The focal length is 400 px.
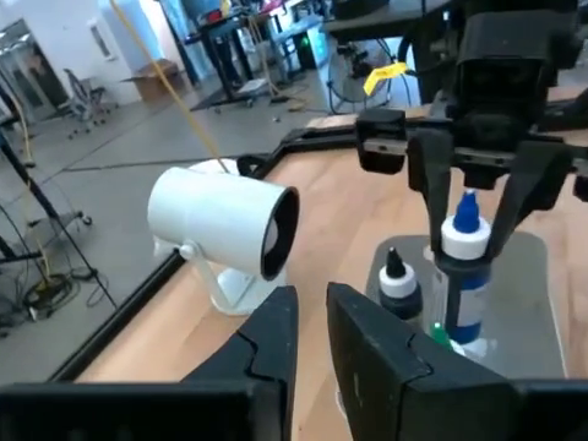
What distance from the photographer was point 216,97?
187.78 inches

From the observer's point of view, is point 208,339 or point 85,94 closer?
point 208,339

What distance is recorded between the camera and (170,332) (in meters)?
0.49

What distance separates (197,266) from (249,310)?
0.286ft

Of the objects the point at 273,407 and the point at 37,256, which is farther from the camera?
the point at 37,256

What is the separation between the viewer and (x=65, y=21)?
4839mm

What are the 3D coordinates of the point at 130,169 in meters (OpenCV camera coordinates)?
(-1.619, -0.501, 3.831)

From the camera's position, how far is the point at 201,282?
1.851ft

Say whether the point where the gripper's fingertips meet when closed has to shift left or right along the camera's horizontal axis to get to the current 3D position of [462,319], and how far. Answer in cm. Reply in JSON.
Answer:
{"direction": "right", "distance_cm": 10.6}

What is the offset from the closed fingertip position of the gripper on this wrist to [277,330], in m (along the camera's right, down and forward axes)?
(-0.007, 0.001, -0.034)

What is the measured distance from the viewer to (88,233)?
2.84 metres

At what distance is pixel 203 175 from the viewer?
44.5 cm

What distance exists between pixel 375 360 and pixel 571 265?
0.42 meters

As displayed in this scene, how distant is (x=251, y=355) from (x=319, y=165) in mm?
716

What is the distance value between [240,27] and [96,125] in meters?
2.37

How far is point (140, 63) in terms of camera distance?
533.1 centimetres

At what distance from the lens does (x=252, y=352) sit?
6.7 cm

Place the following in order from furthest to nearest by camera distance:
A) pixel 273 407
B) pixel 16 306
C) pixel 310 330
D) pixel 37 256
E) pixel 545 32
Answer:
pixel 37 256, pixel 16 306, pixel 310 330, pixel 545 32, pixel 273 407

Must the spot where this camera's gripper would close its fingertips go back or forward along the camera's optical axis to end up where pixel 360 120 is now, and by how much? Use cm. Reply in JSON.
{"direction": "forward", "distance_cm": 19.0}

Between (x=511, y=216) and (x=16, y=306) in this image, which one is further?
(x=16, y=306)

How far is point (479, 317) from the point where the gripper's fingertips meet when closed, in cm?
20.5

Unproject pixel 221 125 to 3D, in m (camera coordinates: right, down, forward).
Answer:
(-0.763, -0.985, 4.098)

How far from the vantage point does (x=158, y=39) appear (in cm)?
508.0

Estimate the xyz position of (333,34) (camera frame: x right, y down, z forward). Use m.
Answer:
(0.127, -0.601, 1.297)

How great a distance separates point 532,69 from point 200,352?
15.90 inches

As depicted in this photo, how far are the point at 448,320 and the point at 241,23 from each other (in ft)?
16.49

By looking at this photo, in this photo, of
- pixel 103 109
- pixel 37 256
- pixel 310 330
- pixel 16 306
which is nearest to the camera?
pixel 310 330
